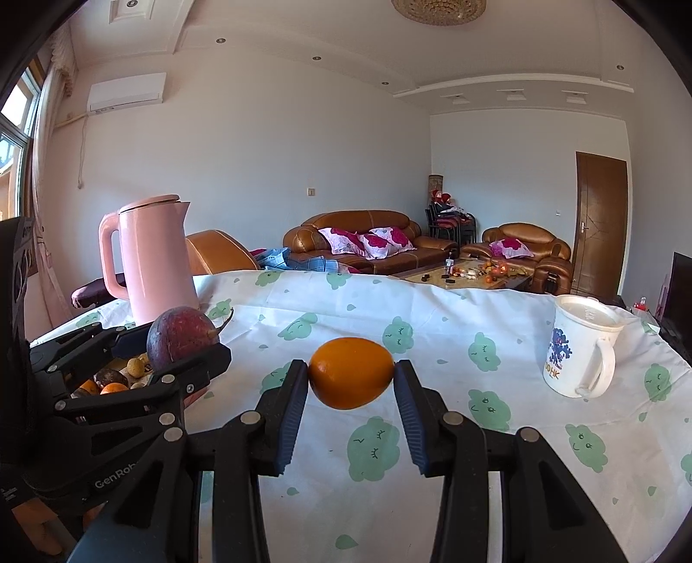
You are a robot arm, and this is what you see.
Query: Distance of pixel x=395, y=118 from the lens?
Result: about 3.4m
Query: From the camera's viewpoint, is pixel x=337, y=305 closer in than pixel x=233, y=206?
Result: yep
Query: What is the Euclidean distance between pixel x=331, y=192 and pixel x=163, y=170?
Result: about 2.0m
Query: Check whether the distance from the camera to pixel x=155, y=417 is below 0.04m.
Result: nope
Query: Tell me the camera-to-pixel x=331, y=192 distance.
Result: about 3.0m
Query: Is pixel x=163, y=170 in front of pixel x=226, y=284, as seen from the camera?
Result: nope
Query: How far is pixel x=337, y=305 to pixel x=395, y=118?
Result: about 4.2m
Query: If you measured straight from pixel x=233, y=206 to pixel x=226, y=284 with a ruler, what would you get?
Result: about 2.2m
